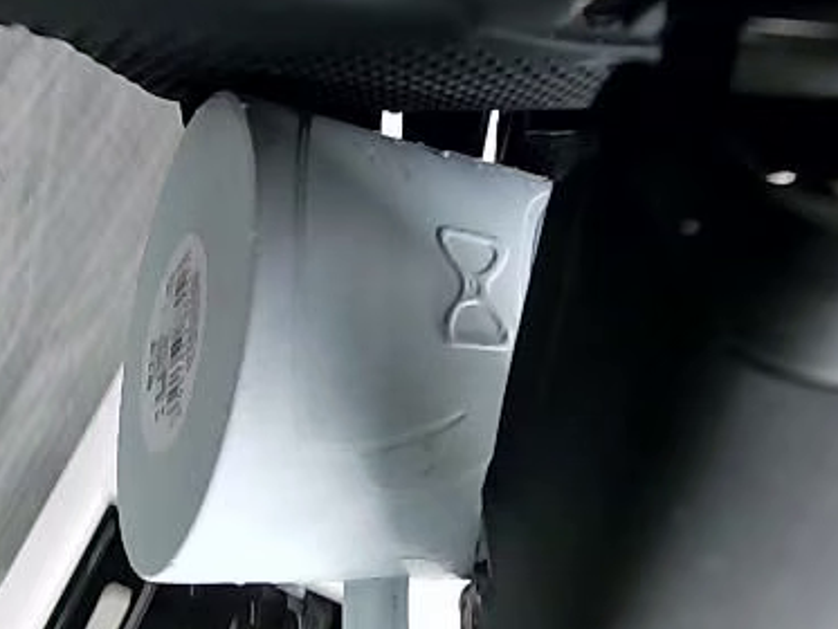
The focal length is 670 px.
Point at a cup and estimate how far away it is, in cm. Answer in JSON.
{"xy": [306, 387], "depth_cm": 7.1}
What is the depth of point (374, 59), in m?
0.07
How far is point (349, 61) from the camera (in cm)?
7.0
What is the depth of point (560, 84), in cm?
6.6
